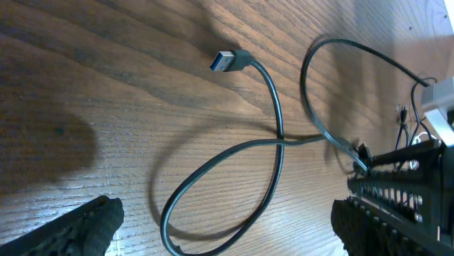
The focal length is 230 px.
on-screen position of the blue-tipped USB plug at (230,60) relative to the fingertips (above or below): above
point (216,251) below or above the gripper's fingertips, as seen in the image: below
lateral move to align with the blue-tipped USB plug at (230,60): 2 millimeters right
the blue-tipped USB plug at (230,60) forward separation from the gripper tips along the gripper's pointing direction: 79 millimeters
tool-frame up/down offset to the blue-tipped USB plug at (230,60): 46 millimeters up
